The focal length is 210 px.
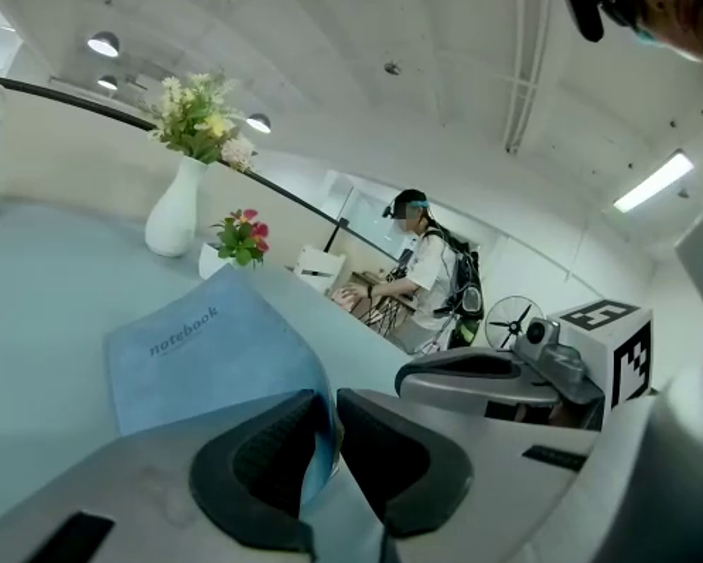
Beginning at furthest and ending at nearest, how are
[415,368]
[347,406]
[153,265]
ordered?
[153,265]
[415,368]
[347,406]

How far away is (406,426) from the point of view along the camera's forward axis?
0.221 ft

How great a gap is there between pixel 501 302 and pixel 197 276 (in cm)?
328.0

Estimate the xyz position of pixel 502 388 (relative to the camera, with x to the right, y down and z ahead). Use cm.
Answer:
(9.6, 6.5, 11.3)

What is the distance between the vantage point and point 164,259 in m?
0.32

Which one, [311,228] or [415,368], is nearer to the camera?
[415,368]

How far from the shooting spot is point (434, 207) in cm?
339.7

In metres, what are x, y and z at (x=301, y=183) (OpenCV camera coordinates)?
(-1.012, -2.106, 4.228)

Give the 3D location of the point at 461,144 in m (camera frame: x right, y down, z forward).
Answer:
(1.846, -2.207, 3.028)

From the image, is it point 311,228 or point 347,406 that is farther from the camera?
point 311,228

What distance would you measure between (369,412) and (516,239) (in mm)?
3640

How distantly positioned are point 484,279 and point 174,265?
347.1 cm

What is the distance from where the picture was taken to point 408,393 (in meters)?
0.13

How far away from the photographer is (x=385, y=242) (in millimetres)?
4070

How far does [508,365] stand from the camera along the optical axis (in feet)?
0.49

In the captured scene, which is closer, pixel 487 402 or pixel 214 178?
pixel 487 402

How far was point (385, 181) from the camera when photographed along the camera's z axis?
3.53 m

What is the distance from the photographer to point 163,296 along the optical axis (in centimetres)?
23.5

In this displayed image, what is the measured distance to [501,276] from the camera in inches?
111.33

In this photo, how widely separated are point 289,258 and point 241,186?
45.3cm

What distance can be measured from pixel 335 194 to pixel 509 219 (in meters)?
3.33

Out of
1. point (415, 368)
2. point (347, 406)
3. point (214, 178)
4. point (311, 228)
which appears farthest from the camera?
point (311, 228)

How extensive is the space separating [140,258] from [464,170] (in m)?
3.91
